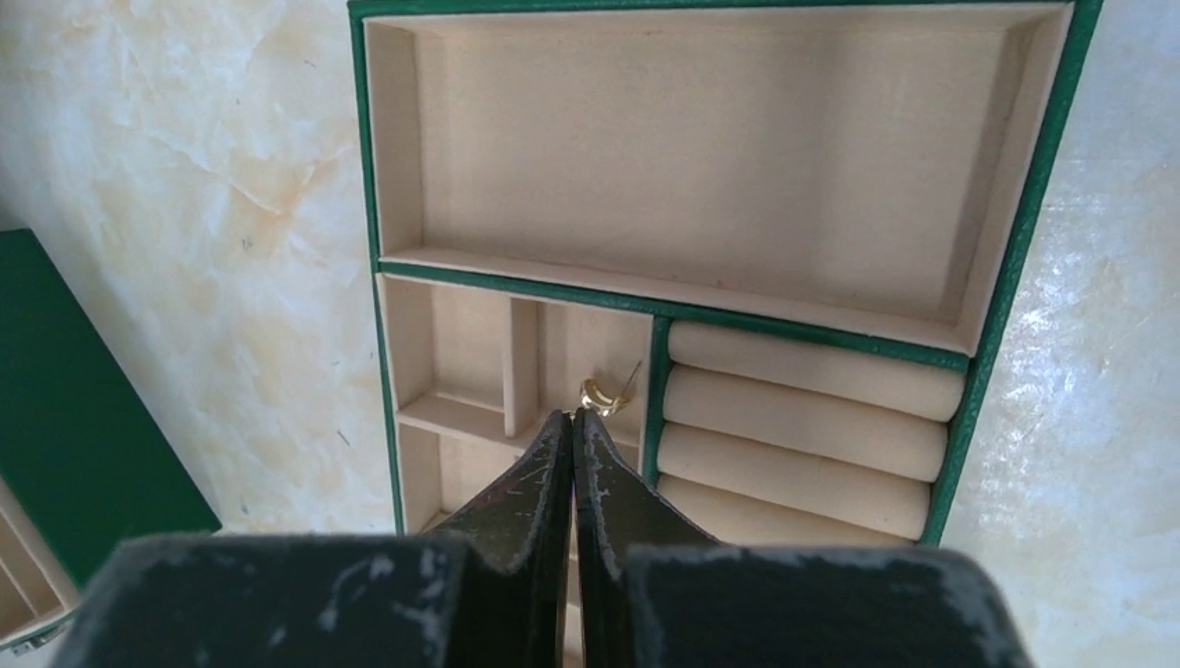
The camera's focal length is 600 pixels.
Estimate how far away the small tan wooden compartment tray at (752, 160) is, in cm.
13.9
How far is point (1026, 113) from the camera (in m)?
0.11
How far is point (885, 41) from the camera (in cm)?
12.5
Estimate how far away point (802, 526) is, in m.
0.15
